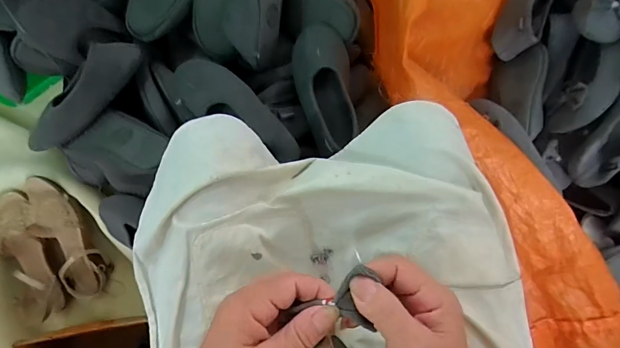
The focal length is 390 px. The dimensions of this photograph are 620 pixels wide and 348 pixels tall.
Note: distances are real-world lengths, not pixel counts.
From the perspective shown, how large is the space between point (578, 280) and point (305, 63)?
57.7cm

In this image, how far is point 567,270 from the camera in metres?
0.647

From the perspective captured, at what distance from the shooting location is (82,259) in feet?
2.402

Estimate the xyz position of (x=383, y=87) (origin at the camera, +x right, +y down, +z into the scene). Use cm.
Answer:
(12.3, -14.6, 65.1)

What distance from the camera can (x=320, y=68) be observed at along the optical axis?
2.088ft

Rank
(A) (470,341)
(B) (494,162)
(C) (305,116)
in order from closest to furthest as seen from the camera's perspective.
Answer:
(A) (470,341) → (B) (494,162) → (C) (305,116)

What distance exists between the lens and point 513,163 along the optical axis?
608mm

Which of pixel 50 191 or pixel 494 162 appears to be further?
pixel 50 191

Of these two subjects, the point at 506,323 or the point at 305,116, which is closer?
the point at 506,323

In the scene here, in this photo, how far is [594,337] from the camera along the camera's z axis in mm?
668

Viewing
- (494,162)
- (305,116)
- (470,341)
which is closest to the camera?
(470,341)

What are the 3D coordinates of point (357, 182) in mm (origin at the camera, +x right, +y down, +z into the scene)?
(47, 9, 388)

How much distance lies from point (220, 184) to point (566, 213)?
1.806 feet

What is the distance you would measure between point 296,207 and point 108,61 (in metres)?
0.410

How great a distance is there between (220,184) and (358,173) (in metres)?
0.138

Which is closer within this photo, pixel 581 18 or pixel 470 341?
pixel 470 341

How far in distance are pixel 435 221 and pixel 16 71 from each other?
0.685 m

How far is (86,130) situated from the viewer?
2.108 ft

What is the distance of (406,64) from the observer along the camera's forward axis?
0.565 m

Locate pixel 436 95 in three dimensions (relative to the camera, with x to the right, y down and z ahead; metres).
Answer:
(0.189, -0.117, 0.580)

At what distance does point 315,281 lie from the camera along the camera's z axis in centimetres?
27.8

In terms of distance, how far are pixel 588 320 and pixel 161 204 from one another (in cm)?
71.7

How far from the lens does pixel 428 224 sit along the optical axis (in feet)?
1.225
